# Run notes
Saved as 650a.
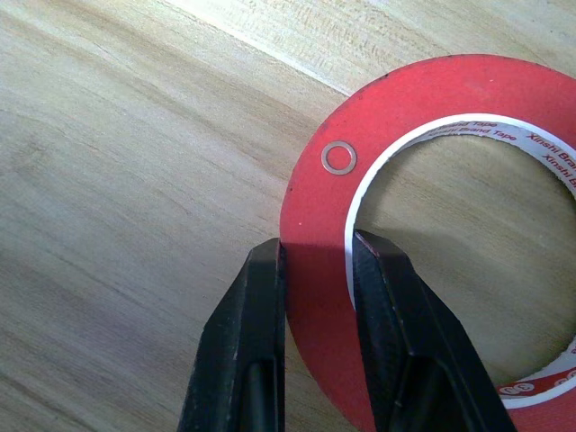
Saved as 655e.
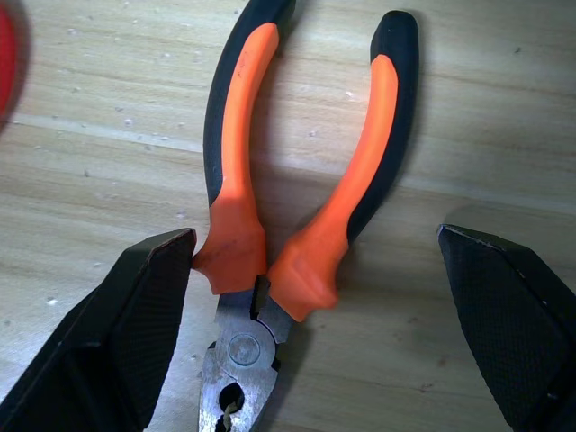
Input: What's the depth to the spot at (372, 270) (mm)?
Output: 110
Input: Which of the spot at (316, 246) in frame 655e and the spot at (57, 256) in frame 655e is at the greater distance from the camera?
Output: spot at (57, 256) in frame 655e
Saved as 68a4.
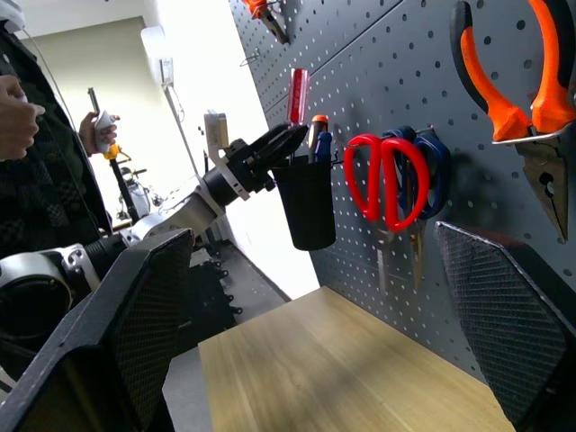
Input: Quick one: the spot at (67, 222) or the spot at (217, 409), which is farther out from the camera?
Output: spot at (67, 222)
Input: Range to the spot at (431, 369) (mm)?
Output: 433
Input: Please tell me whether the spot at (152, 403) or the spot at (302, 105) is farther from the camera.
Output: spot at (302, 105)
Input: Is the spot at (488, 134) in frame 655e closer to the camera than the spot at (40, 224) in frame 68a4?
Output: Yes.
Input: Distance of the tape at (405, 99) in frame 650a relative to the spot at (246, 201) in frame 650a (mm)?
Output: 55
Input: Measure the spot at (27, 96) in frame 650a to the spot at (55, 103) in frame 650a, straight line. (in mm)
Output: 9
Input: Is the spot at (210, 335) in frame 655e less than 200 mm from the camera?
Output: Yes.
